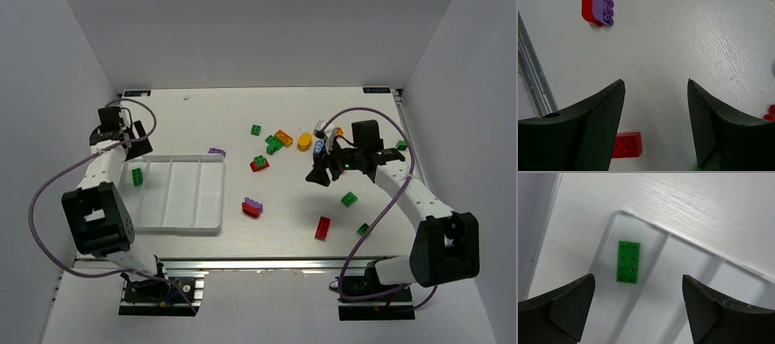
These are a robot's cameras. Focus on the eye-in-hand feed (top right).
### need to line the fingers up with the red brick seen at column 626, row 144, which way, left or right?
Hmm, left.

